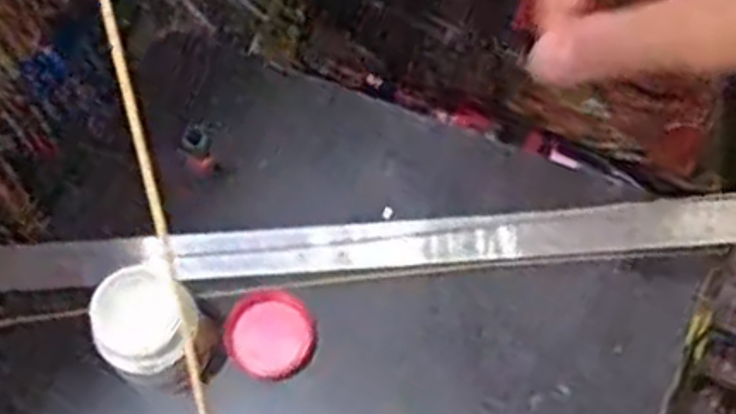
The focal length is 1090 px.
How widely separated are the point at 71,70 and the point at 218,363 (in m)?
0.291

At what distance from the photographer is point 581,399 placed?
65.8 centimetres

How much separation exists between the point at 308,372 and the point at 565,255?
0.576 feet

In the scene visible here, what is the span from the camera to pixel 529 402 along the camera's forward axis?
658 millimetres

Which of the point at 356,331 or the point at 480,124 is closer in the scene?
the point at 356,331

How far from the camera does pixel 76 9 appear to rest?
0.801 m

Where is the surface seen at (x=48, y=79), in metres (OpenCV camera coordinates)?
(-0.235, -0.094, 0.805)

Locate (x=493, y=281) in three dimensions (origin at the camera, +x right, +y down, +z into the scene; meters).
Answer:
(0.079, 0.046, 0.681)

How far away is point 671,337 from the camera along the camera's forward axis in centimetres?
66.2

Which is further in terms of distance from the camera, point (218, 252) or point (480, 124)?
point (480, 124)

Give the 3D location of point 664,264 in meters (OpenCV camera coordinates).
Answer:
(0.185, 0.036, 0.679)

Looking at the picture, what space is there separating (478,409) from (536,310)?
0.072 meters

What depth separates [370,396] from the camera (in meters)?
0.654

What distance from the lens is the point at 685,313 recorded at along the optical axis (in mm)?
666

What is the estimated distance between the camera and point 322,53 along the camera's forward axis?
1134mm

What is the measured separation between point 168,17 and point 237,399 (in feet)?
1.093

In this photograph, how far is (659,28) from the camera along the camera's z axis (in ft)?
1.190

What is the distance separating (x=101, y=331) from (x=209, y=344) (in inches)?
3.13

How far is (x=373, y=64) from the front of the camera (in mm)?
1105

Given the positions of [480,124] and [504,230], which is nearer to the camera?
[504,230]

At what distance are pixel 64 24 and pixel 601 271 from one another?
425 mm
